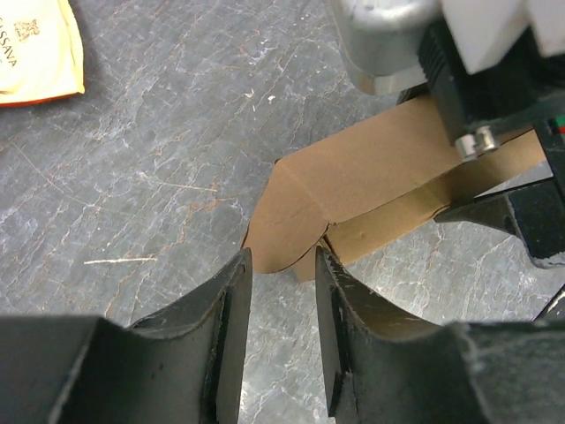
What distance is the cardboard at pixel <356, 190> from the robot's fingertips?
a) 0.023 m
b) 0.043 m
b) 0.043 m
Estimate how much forward motion is left before the fingertips draw level with the snack bag at pixel <40, 37>.
a) 0.154 m
b) 0.290 m
b) 0.290 m
Relative to the gripper, is the snack bag at pixel <40, 37> on the left?
a) No
b) Yes
b) Yes
